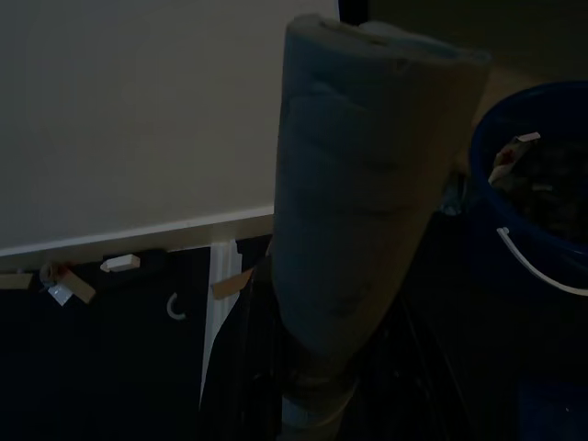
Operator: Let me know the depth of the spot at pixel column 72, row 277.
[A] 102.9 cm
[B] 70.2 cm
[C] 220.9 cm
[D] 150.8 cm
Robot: [B] 70.2 cm
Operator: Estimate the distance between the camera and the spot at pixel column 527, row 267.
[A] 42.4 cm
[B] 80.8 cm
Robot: [A] 42.4 cm
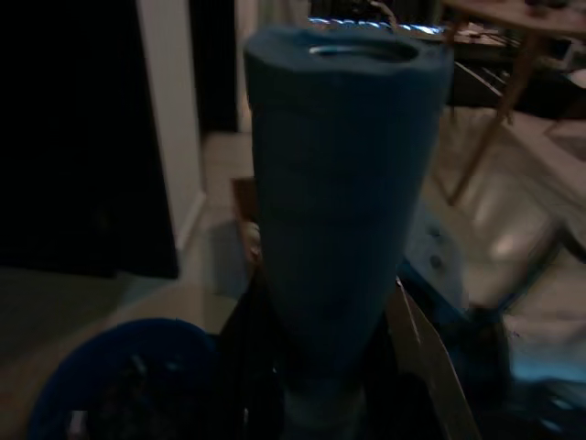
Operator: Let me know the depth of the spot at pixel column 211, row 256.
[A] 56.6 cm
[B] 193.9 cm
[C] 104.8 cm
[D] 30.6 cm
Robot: [C] 104.8 cm
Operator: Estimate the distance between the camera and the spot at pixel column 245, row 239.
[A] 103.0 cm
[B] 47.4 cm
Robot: [A] 103.0 cm
